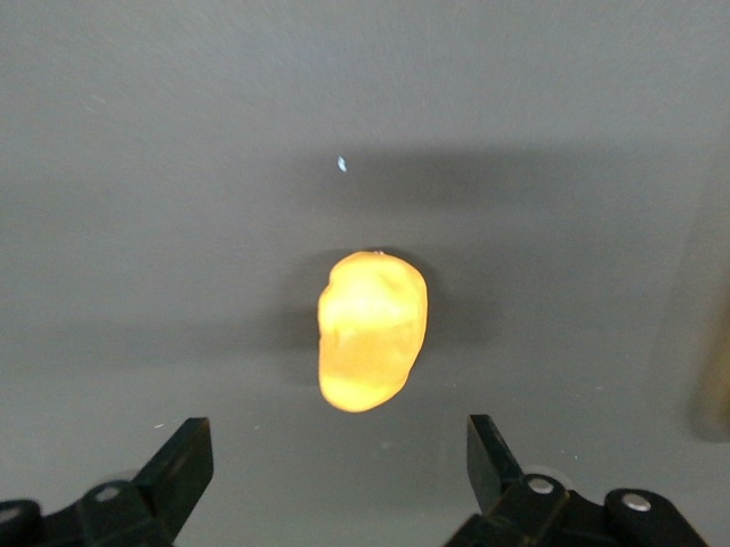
What's the camera's distance to the potato? Answer in centimeters.
22 centimeters

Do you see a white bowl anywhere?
no

